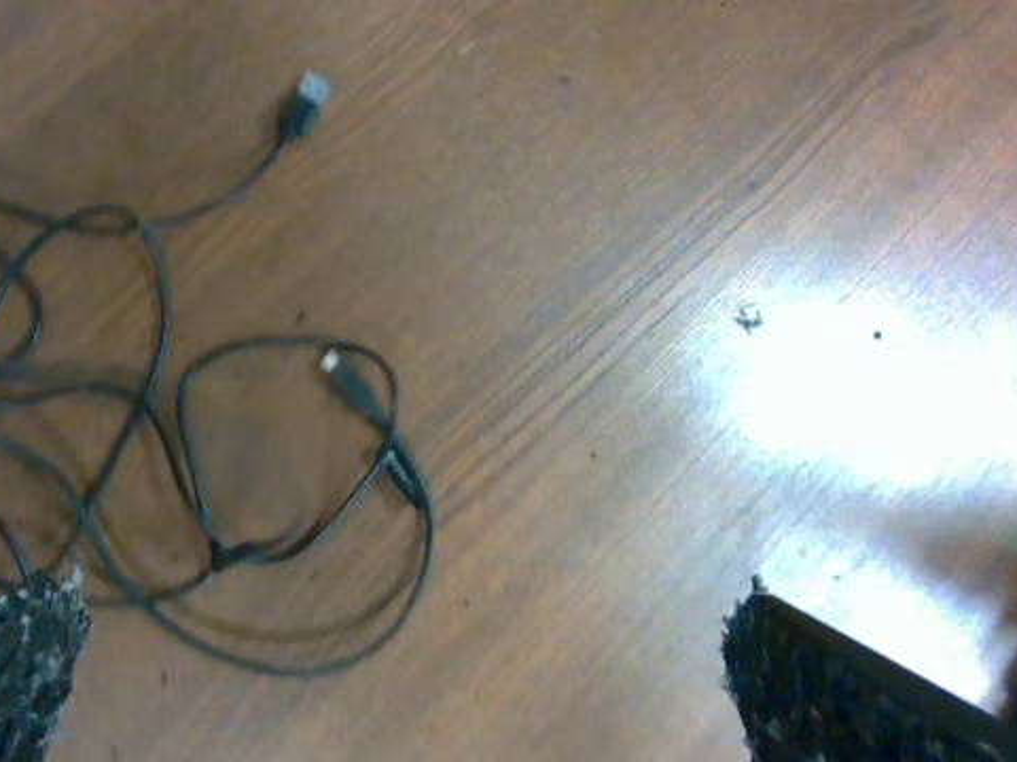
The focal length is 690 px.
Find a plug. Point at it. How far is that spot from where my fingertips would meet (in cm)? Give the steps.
Where the fingertips would meet: pixel (409, 625), depth: about 9.5 cm
Plug: pixel (310, 96), depth: about 32.6 cm
Ahead = object depth - fingertip depth = 32.6 - 9.5 = 23.1 cm
Right of the fingertips: about -5.0 cm
Down from the fingertips: about -17.0 cm
Distance = sqrt(ahead^2 + right^2 + down^2) = sqrt(23.1^2 + (-5.0)^2 + (-17.0)^2) = 29.1 cm
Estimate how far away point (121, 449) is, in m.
0.30
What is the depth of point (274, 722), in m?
0.31
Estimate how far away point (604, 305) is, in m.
0.36
